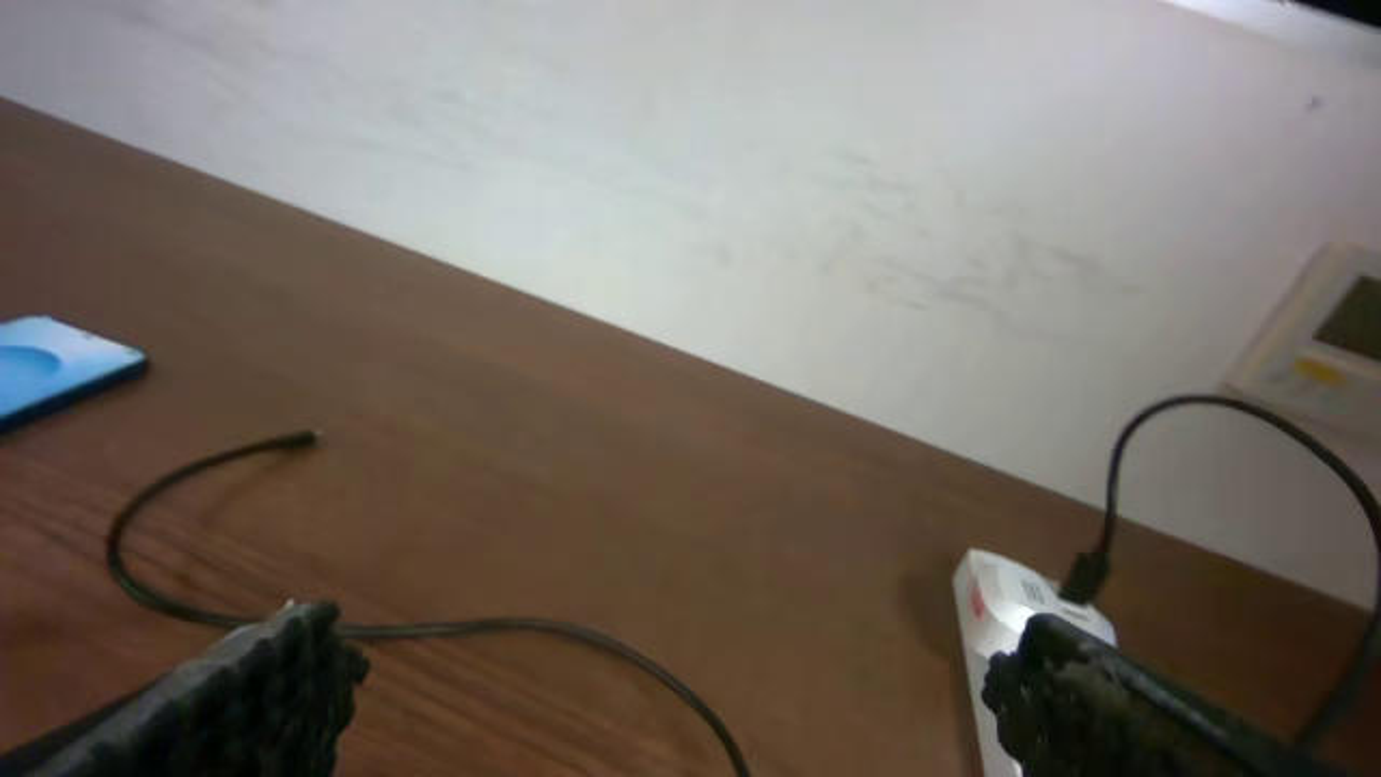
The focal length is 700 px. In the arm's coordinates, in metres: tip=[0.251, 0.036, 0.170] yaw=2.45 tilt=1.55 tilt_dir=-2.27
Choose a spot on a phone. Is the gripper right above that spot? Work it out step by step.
Phone: pixel (59, 363)
Going straight down, the gripper lands: below the picture
Error right in the picture ≈ -0.302 m
Error up in the picture ≈ 0.266 m
Picture right, in the arm's axes = (cos(yaw), sin(yaw)) = (cos(2.45), sin(2.45)) = (-0.770, 0.638)
Picture up, in the arm's axes = (-sin(yaw), cos(yaw)) = (-0.638, -0.770)
Move = error right · picture right + error up · picture up = -0.302 · (-0.770, 0.638) + 0.266 · (-0.638, -0.770) = (0.063, -0.397) m
Goal = tip + move = (0.251, 0.036) + (0.063, -0.397) = (0.314, -0.361) m
Length of the move = √(0.063² + (-0.397)²) = 0.402 m
Lined up (within 0.02 m)? 0.402 ≥ 0.02, so no
